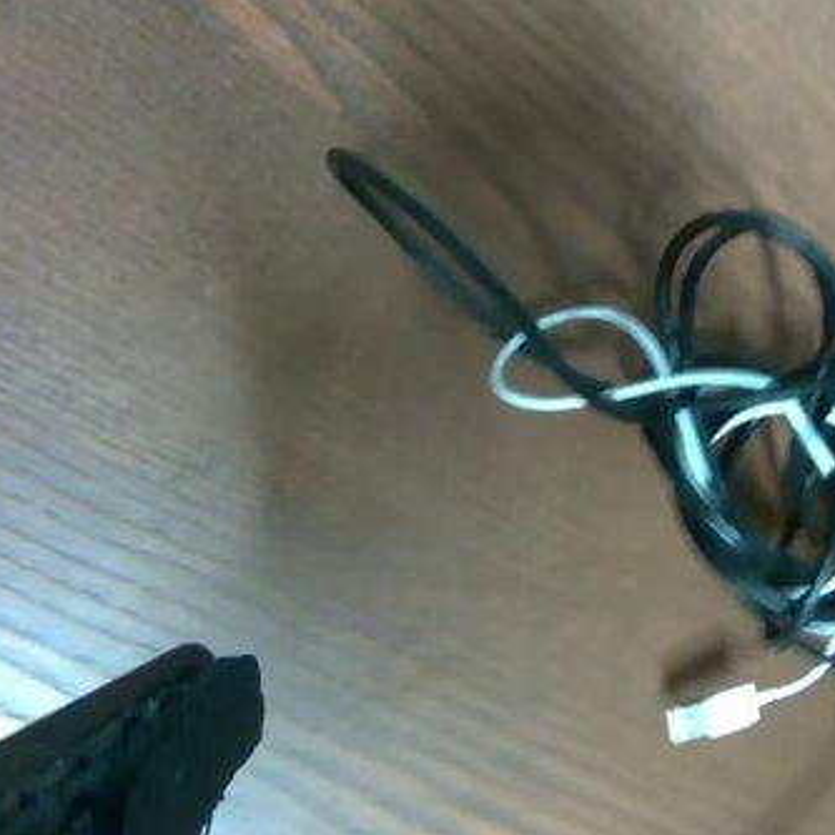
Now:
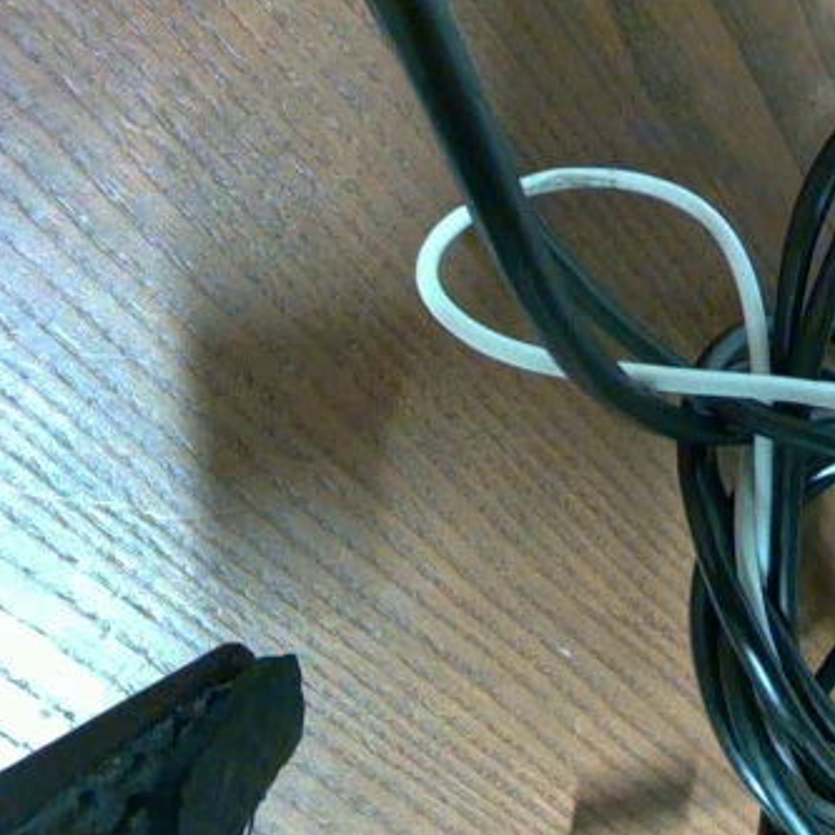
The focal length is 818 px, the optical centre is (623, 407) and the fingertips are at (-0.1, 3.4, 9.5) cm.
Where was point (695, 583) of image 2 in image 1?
[672, 501]
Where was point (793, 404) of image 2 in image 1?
[687, 388]
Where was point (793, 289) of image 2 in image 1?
[663, 336]
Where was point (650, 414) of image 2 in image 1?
[622, 412]
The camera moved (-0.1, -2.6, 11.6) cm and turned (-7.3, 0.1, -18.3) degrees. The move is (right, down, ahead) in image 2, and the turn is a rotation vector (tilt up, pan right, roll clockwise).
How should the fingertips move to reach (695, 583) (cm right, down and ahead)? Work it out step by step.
Same point in image 1: (672, 501)
Lens distortion: small
Corrected for the turn = (672, 501) rotated by (7.3, -0.1, 18.3) degrees = (655, 408)
Parallax in y = 408 - 583 = -175 px
Pixels from centre = 408 - 407 = 1 px
Depth = (focal length * move down - pixels from centre * move ahead) / parallax = (818 * (-2.6) - 1 * 11.6) / (-175) = (-2126.8 - 11.6) / (-175) = -2138.4 / (-175) = 12.2 cm
Right of the camera = (x - centre x) * depth / focal length = (695 - 623) * 12.2 / 818 = 1.1 cm
Down from the camera = (y - centre y) * depth / focal length = (583 - 407) * 12.2 / 818 = 2.6 cm
Offset = (right, down, depth) - fingertips = (1.1, 2.6, 12.2) - (-0.1, 3.4, 9.5) = (1.2, -0.8, 2.7) cm
If I closed now, would that point be between the fingertips? no
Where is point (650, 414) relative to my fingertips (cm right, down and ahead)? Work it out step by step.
Same point in image 1: (622, 412)
Lens distortion: small
Corrected for the turn = (622, 412) rotated by (7.3, -0.1, 18.3) degrees = (636, 308)
Parallax in y = 308 - 414 = -106 px
Pixels from centre = 308 - 407 = -99 px
Depth = (focal length * move down - pixels from centre * move ahead) / parallax = (818 * (-2.6) - (-99) * 11.6) / (-106) = (-2126.8 - (-1148.4)) / (-106) = -978.4 / (-106) = 9.2 cm
Right of the camera = (x - centre x) * depth / focal length = (650 - 623) * 9.2 / 818 = 0.3 cm
Down from the camera = (y - centre y) * depth / focal length = (414 - 407) * 9.2 / 818 = 0.1 cm
Offset = (right, down, depth) - fingertips = (0.3, 0.1, 9.2) - (-0.1, 3.4, 9.5) = (0.4, -3.3, -0.3) cm
If I closed now, would that point be between the fingertips? no
